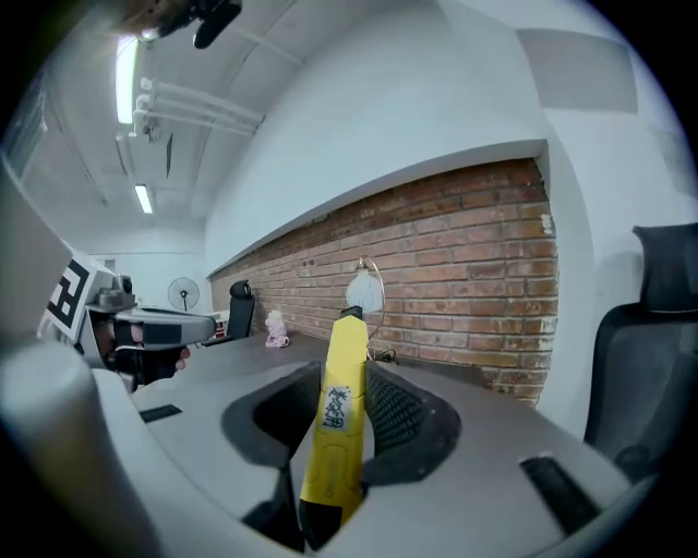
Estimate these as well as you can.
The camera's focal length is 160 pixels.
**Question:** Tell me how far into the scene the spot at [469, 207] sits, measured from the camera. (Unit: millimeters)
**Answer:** Its depth is about 442 millimeters.

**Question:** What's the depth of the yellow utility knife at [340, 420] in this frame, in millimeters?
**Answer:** It's roughly 84 millimeters from the lens.

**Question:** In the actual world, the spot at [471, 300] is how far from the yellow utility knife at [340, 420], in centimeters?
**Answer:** Approximately 56.0 centimeters.

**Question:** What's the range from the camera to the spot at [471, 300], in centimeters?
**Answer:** About 45.9 centimeters.

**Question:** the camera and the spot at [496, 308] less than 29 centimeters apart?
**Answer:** No

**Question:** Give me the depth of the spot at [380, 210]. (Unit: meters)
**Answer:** Estimated at 0.653 meters.

